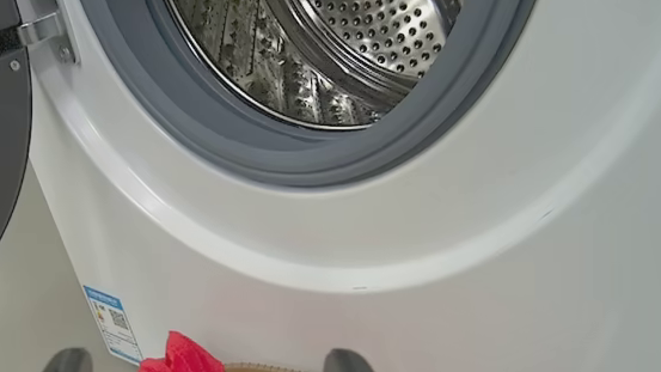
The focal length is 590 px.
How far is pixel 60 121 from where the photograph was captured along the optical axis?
0.54 m

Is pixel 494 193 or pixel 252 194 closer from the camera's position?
pixel 494 193

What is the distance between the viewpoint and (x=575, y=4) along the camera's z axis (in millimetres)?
329

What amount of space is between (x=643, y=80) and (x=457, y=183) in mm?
108

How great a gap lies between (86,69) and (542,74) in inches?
13.98

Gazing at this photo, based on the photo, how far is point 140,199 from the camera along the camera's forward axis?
1.736 ft

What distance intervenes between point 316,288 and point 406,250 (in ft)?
0.26

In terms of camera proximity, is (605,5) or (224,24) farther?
(224,24)

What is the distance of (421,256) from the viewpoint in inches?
16.60

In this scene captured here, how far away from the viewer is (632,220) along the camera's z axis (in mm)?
336

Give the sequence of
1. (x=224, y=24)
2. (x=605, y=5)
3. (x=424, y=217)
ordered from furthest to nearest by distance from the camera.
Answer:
1. (x=224, y=24)
2. (x=424, y=217)
3. (x=605, y=5)

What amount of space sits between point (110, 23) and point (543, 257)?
1.166 ft

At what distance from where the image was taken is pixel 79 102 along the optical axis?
0.53 meters

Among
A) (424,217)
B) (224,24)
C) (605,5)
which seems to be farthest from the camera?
(224,24)

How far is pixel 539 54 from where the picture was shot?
1.134ft

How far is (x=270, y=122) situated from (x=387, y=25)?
0.915 ft

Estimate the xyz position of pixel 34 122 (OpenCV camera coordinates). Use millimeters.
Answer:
(-287, -68, 559)

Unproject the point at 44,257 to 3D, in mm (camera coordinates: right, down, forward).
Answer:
(-525, 120, 1023)

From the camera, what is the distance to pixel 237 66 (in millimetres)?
727

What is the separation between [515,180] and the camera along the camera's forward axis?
14.67 inches

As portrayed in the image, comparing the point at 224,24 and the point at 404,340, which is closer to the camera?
the point at 404,340

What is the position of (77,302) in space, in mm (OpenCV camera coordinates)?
(-401, 176, 880)

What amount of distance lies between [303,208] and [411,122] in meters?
0.11
